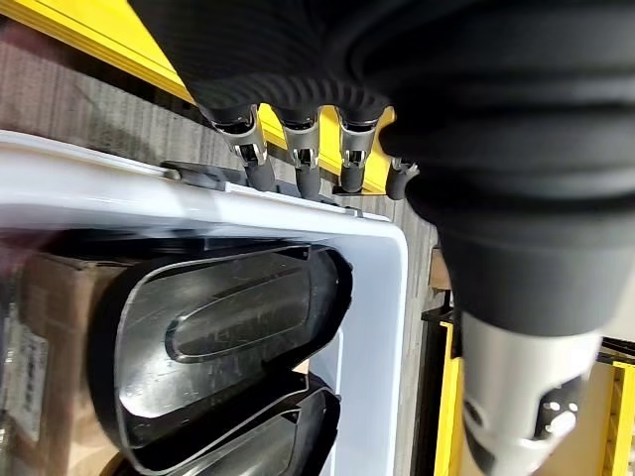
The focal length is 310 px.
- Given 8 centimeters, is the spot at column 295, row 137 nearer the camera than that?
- no
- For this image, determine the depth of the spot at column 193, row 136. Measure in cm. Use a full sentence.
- In this image, the depth of the spot at column 193, row 136 is roughly 64.2 centimeters.
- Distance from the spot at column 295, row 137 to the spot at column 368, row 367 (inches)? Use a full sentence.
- The distance from the spot at column 368, row 367 to the spot at column 295, row 137 is 14.1 inches.
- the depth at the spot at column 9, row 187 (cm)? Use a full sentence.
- In camera coordinates, the spot at column 9, row 187 has a depth of 11.1 centimeters.
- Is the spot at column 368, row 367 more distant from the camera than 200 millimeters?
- yes
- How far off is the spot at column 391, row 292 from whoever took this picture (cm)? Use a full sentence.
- From where the picture was taken, the spot at column 391, row 292 is about 41.1 centimeters away.
